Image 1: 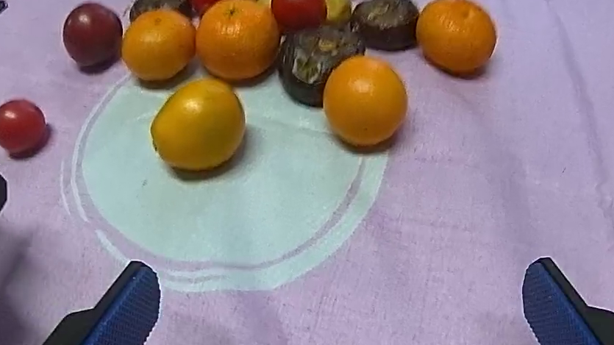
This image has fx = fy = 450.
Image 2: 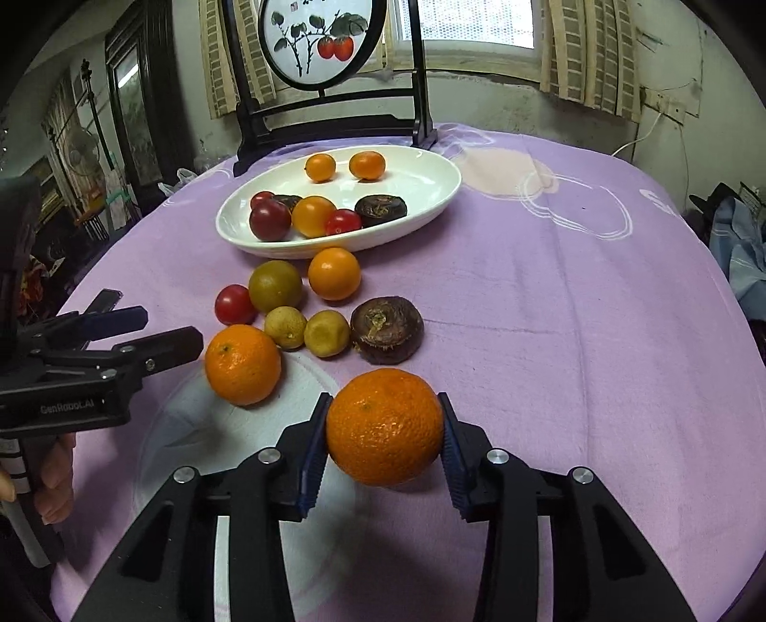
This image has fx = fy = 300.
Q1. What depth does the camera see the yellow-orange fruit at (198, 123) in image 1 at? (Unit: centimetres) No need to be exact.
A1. 17 centimeters

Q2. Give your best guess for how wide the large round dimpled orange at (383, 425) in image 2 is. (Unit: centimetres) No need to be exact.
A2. 4 centimeters

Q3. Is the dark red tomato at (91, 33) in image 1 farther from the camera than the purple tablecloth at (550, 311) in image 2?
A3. yep

